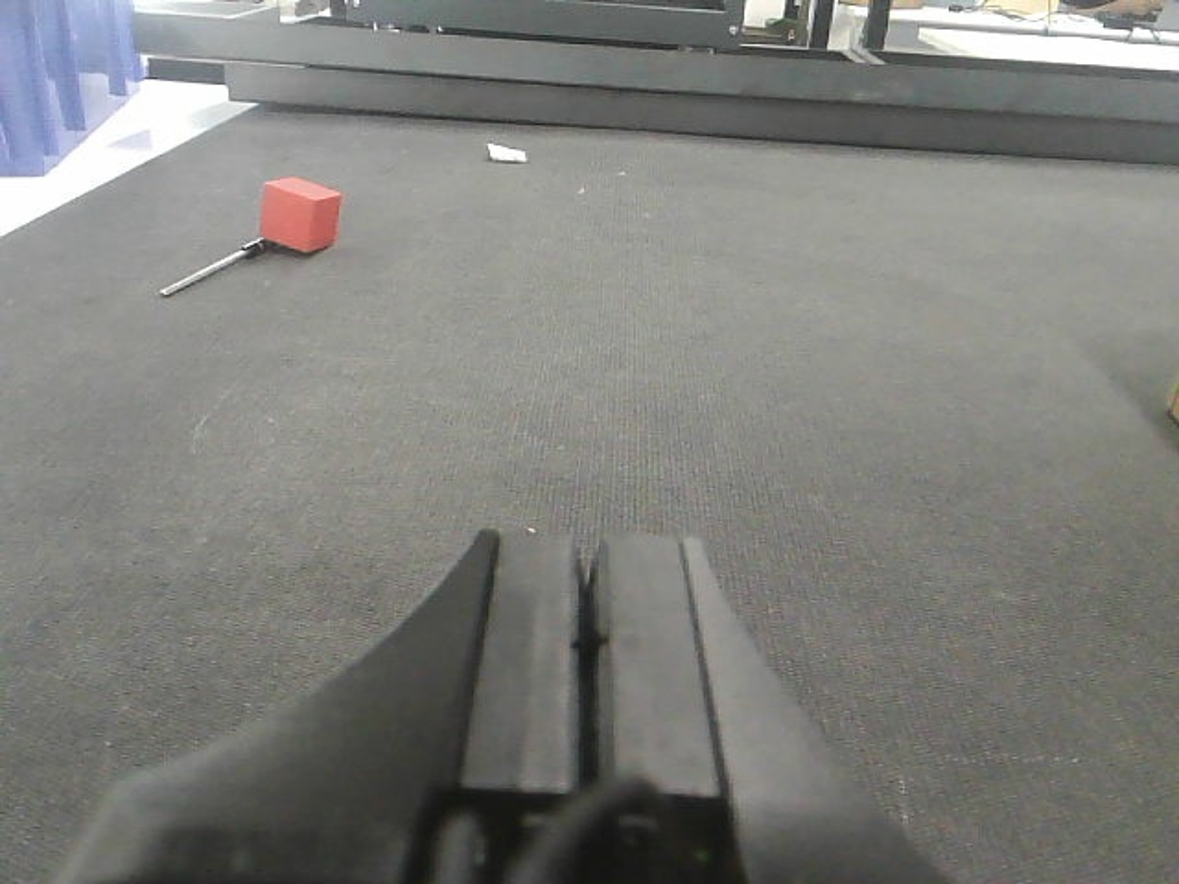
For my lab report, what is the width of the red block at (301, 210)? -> Best guess: 4.5 centimeters.
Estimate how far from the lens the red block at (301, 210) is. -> It's 56.1 centimeters away.
